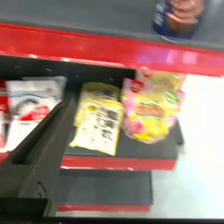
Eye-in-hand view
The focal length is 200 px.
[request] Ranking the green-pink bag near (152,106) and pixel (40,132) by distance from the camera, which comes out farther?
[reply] The green-pink bag near (152,106) is deeper.
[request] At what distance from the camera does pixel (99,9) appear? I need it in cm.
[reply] Estimated at 32.4 centimeters.
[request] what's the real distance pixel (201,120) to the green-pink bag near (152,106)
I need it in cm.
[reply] They're about 92.1 centimeters apart.
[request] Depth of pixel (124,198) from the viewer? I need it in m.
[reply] Pixel (124,198) sits about 0.955 meters away.
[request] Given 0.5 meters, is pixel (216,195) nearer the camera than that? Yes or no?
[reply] no
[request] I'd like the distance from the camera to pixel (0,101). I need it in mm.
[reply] It's roughly 669 millimeters from the lens.
